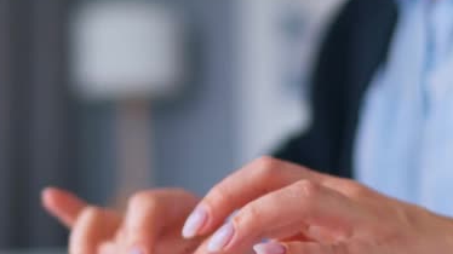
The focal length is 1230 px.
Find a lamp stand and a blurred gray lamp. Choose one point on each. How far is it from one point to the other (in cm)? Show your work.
Lamp stand: at (135, 146), depth ≈ 284.5 cm
Blurred gray lamp: at (128, 69), depth ≈ 262.3 cm
Offset in the image plane ≈ 18.3 cm
Depth offset = 284.5 − 262.3 = 22.2 cm
Straight-line distance = √(offset in the image plane² + depth offset²) = √(18.3² + 22.2²) = 28.8 cm
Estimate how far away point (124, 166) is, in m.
2.865
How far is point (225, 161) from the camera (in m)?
2.836
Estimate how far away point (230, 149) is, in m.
2.822
